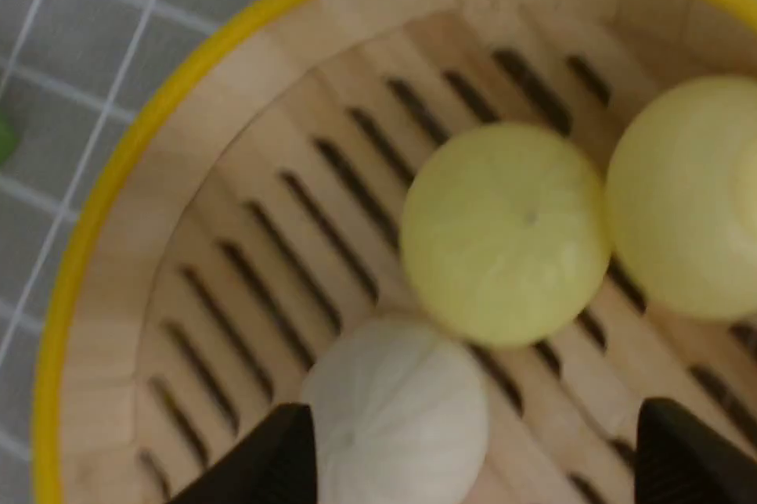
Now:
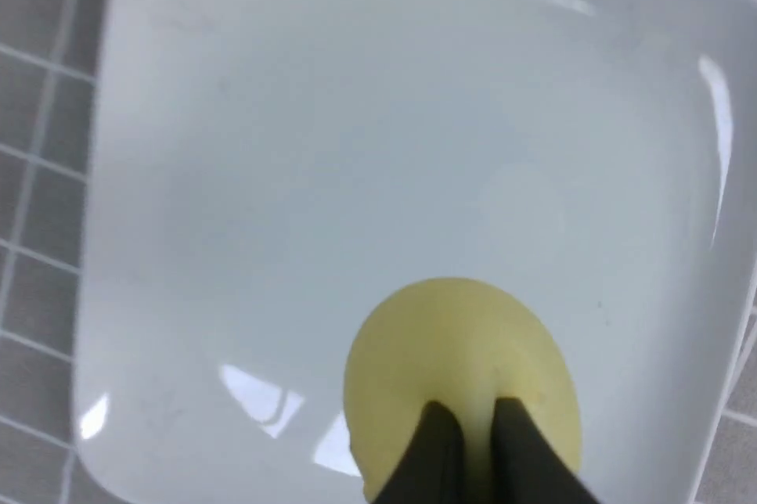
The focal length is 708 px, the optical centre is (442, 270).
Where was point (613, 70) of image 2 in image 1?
out of view
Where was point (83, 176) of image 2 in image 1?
out of view
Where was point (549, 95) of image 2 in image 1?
out of view
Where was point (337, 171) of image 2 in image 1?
out of view
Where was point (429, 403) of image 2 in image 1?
on the gripper
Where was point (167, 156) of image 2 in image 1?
out of view
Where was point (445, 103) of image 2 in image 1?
out of view
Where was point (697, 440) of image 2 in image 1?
out of view
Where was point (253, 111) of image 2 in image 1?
out of view
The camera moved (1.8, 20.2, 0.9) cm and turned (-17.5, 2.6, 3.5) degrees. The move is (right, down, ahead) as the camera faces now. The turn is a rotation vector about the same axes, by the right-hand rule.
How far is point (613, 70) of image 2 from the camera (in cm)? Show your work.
In image 1: out of view, so can't triangulate
Depth ~ 25.1 cm
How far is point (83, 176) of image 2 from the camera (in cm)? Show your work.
In image 1: out of view, so can't triangulate
Depth ~ 29.9 cm
